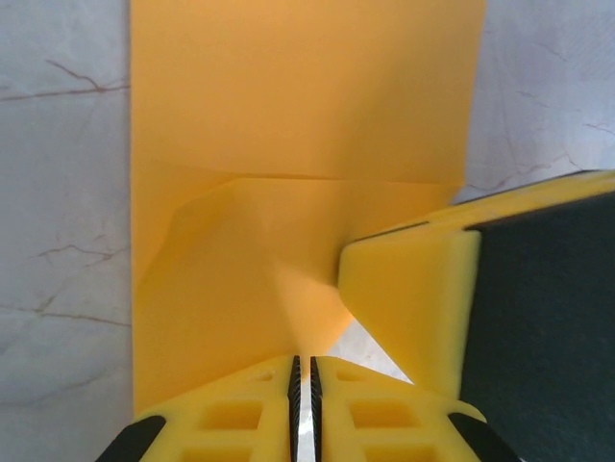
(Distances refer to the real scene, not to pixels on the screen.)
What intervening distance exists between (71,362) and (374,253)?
0.209ft

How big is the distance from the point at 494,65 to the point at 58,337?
0.14 m

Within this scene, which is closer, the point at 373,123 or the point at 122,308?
the point at 122,308

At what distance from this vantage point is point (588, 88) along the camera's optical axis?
0.15 metres

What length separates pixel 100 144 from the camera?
65 millimetres

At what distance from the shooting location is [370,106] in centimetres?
9.4

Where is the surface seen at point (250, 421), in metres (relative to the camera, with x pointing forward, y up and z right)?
(0.070, -0.035, -0.010)

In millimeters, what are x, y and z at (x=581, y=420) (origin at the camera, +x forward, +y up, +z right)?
(61, -31, 46)

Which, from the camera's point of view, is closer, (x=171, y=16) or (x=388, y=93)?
(x=171, y=16)

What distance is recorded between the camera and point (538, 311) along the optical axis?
61mm

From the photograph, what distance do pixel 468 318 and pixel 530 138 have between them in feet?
0.34

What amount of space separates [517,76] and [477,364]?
10.4 cm

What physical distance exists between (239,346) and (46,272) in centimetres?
4.3

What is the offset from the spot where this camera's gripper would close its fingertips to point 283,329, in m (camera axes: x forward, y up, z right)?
(0.002, 0.011, -0.005)

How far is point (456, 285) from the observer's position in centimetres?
6.5

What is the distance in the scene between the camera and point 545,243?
59 millimetres

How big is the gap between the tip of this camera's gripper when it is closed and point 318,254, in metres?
0.03

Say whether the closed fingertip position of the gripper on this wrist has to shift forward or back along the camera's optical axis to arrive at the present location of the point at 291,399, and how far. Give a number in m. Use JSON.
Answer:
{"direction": "back", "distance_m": 0.017}

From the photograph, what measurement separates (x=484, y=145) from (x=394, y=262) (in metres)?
0.07

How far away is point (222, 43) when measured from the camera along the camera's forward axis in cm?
7.2

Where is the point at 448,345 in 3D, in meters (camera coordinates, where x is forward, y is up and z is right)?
(0.067, -0.020, 0.026)

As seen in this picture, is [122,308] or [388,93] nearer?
[122,308]

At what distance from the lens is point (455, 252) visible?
0.07 metres

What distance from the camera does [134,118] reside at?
0.07m

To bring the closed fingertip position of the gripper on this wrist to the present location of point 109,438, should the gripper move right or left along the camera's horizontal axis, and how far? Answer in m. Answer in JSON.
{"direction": "left", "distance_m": 0.040}
